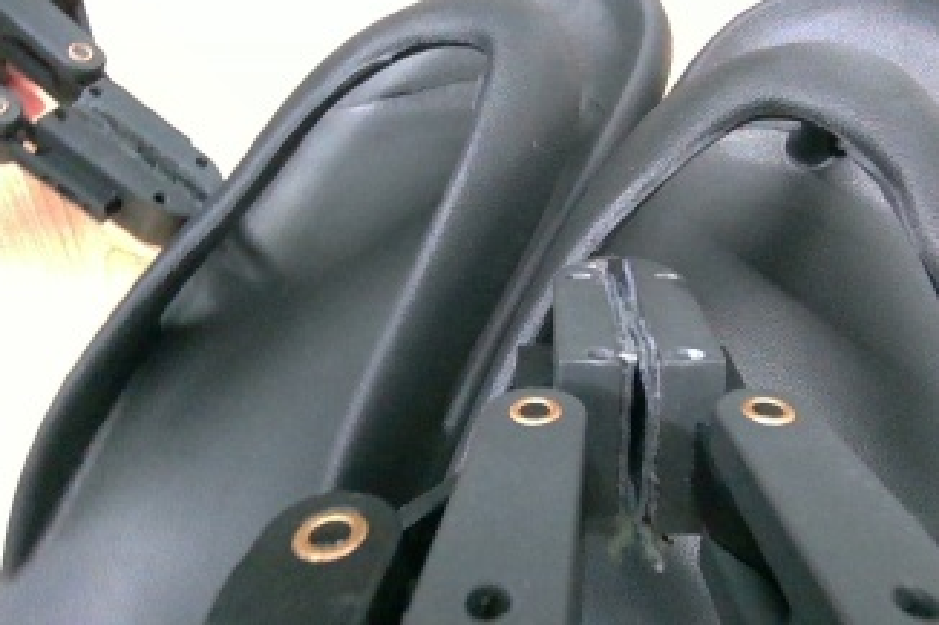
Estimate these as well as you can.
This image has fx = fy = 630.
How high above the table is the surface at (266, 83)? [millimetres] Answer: 0 millimeters.
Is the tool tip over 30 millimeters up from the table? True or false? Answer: True.
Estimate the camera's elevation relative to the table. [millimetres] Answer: 150 millimeters.
